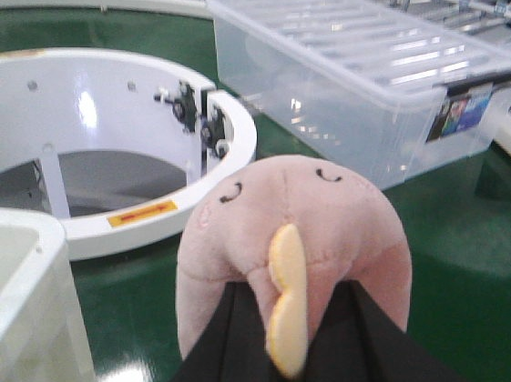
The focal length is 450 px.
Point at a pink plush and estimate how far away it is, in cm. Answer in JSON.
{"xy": [314, 208], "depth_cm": 11.6}
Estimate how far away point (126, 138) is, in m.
1.073
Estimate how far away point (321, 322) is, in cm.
10.2
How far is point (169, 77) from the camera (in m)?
0.963
